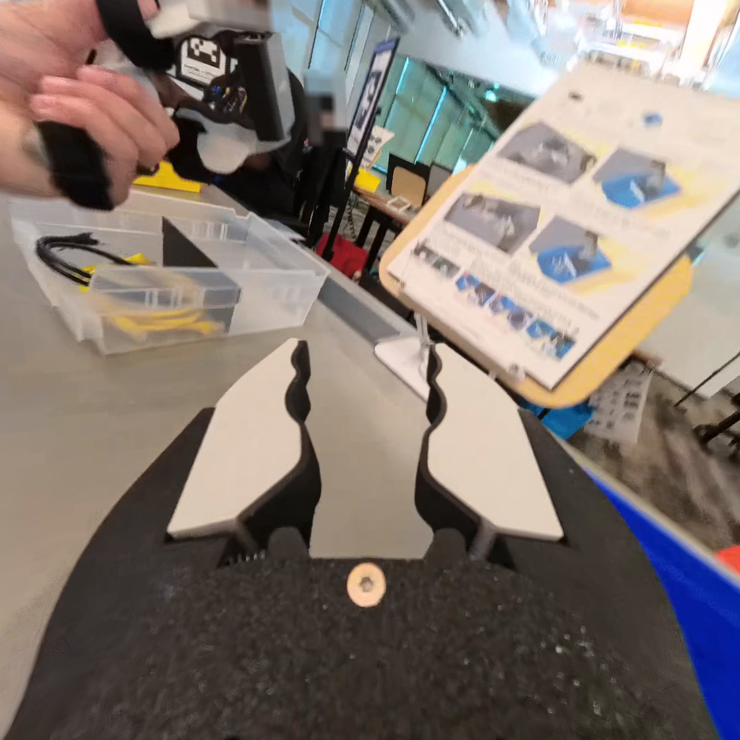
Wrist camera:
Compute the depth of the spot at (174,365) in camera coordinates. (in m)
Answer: about 0.34 meters
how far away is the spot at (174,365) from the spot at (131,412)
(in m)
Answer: about 0.08 meters
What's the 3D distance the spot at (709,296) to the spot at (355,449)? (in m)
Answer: about 6.08 meters
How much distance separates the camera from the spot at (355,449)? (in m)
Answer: about 0.35 meters
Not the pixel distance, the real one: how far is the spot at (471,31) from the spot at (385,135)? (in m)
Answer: about 2.74 meters
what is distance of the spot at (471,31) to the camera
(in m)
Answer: about 4.23 meters
